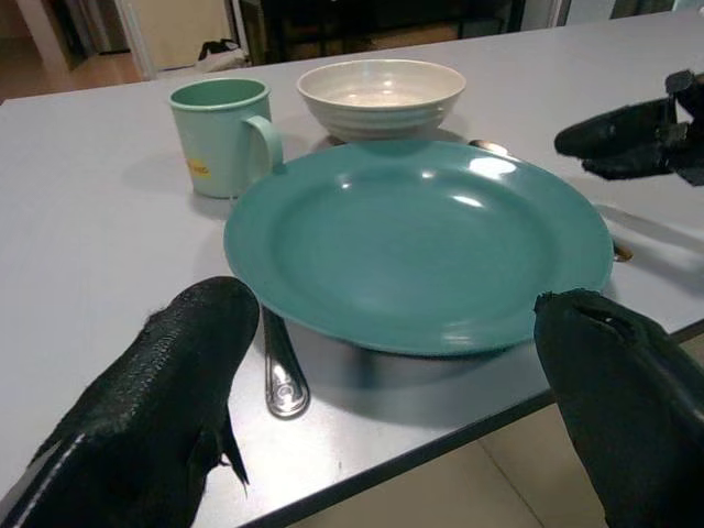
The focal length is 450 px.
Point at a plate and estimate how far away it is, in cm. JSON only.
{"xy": [418, 243], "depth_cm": 30.2}
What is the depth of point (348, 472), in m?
0.20
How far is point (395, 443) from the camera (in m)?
0.20
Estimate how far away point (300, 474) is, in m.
0.19
